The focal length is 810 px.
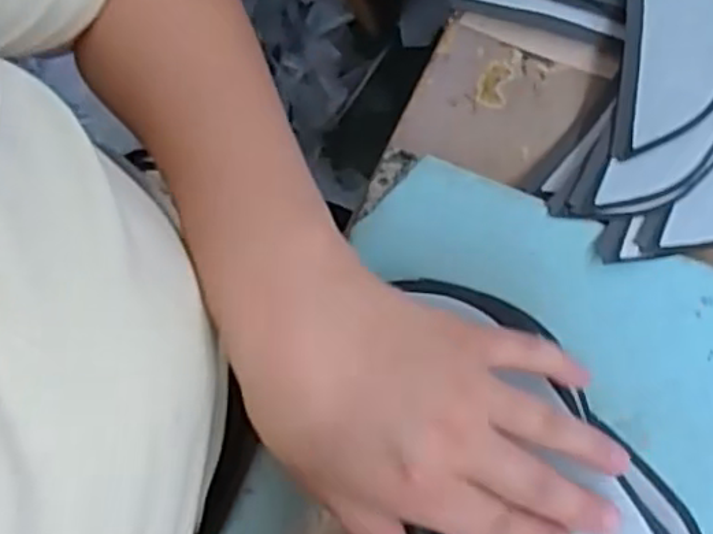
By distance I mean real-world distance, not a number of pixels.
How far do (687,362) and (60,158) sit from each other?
0.915 feet

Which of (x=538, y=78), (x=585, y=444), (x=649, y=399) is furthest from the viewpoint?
(x=538, y=78)

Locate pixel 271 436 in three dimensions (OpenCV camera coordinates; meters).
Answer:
(-0.028, 0.059, 0.305)

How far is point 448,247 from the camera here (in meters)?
0.402

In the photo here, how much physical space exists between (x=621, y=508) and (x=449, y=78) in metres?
0.239

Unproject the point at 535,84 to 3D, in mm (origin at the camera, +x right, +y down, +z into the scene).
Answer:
(98, -101, 430)

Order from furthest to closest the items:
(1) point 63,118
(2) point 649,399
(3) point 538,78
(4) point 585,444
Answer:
(3) point 538,78 > (2) point 649,399 > (4) point 585,444 > (1) point 63,118

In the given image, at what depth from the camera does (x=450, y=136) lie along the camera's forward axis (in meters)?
0.436

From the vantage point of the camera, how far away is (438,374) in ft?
0.988

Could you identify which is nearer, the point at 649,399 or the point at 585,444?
the point at 585,444

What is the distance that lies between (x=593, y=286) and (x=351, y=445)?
0.153 m

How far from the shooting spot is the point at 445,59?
0.444m

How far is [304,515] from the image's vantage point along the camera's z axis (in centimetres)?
40.0

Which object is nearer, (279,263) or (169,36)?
(279,263)

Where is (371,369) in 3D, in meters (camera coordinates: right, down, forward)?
(0.007, 0.036, 0.294)

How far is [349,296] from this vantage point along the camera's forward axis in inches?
11.78

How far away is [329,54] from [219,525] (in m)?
0.851

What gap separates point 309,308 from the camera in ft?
0.963

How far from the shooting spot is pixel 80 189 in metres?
0.275

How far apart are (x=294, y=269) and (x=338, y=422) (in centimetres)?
5.6

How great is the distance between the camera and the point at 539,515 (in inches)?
12.55

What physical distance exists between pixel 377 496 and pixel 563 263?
0.152m

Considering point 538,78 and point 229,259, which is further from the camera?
point 538,78
